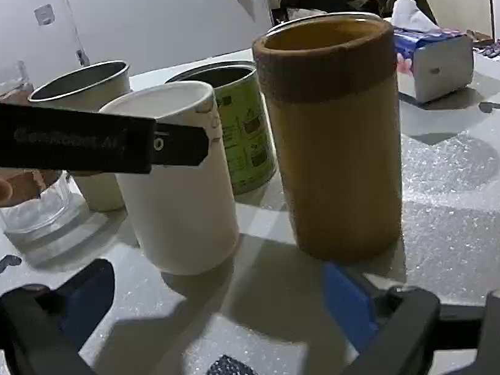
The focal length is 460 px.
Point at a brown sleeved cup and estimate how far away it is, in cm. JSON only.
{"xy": [326, 72], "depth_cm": 19.3}
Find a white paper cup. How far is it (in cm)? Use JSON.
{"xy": [88, 89], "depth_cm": 30.1}
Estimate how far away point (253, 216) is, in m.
0.30
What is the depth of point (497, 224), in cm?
22.7
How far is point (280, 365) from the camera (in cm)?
18.9
